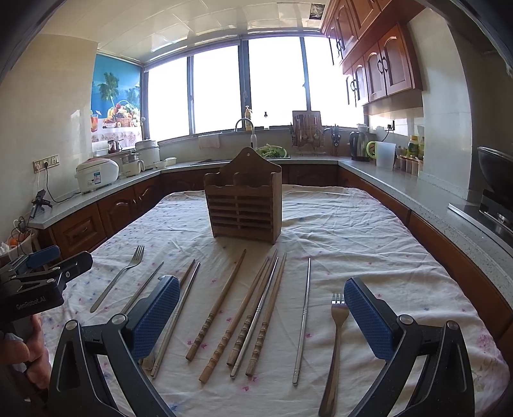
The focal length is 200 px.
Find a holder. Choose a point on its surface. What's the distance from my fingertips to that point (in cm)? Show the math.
Where the fingertips would meet: at (262, 274), depth: about 12.9 cm
Holder: at (244, 205), depth: about 38.1 cm
Forward = object depth - fingertip depth = 38.1 - 12.9 = 25.2 cm
Right of the fingertips: about -3.3 cm
Down from the fingertips: about -6.4 cm
Distance = sqrt(forward^2 + right^2 + down^2) = sqrt(25.2^2 + (-3.3)^2 + (-6.4)^2) = 26.2 cm
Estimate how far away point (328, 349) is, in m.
0.168
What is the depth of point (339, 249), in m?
0.353
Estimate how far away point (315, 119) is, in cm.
156.1
